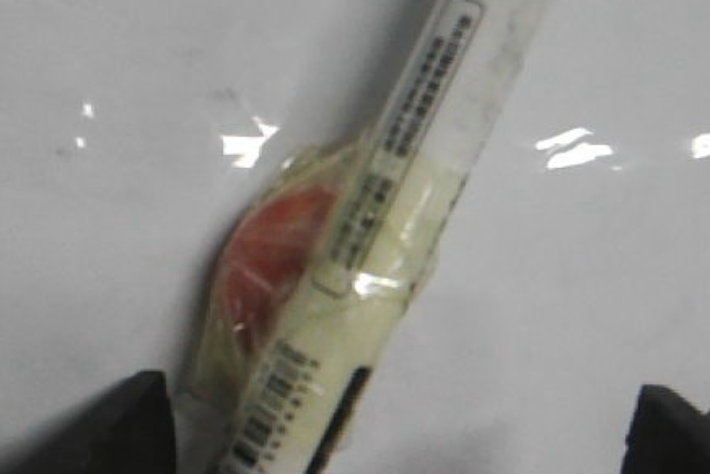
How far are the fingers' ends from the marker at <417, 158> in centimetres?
4.2

